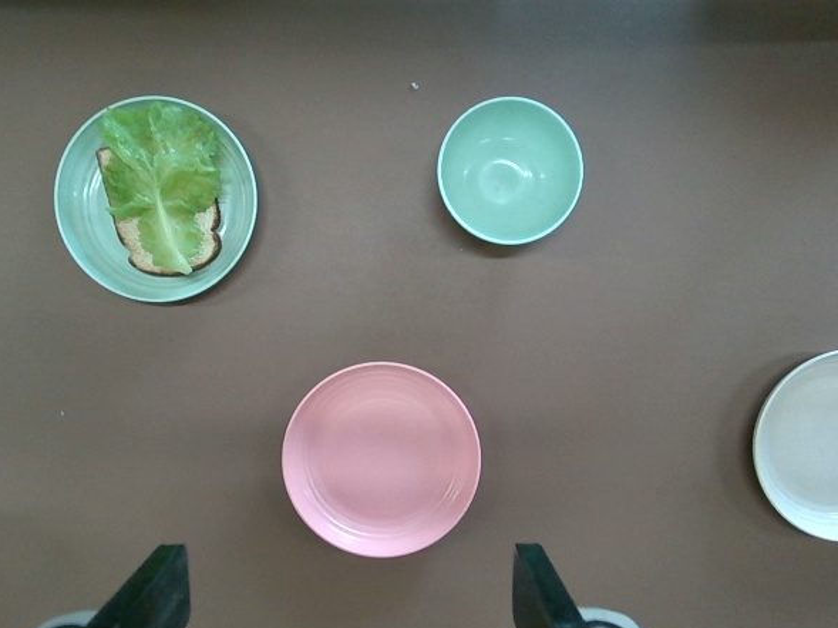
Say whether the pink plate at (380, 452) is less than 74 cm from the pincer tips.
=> yes
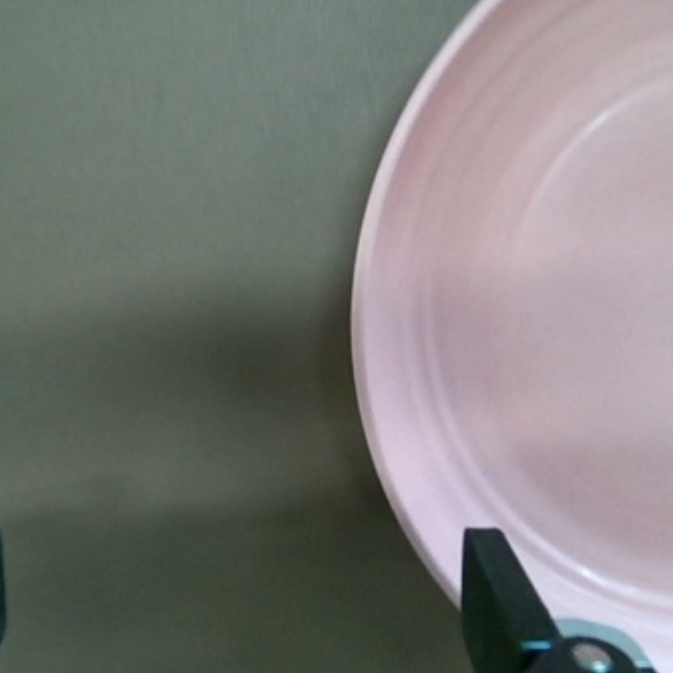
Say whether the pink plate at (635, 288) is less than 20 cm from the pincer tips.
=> yes
